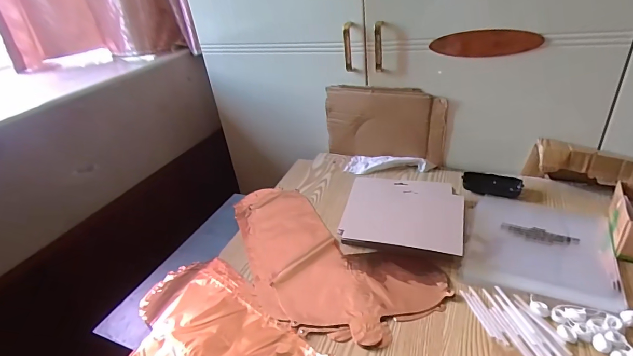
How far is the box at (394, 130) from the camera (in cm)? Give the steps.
Endpoints: (326, 119), (446, 129)
Actual size ≈ 27.9 cm
Size in pixels = √((446 − 326)² + (129 − 119)²) = 120 px
Focal length ≈ 360 px
Depth = focal length × actual size ÷ size in pixels = 360 × 27.9 ÷ 120 = 83.7 cm
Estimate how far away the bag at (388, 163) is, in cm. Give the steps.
Endpoints: (346, 165), (435, 165)
Actual size ≈ 20.7 cm
Size in pixels = 435 − 346 = 89 px
Depth = focal length × actual size ÷ size in pixels = 360 × 20.7 ÷ 89 = 83.7 cm
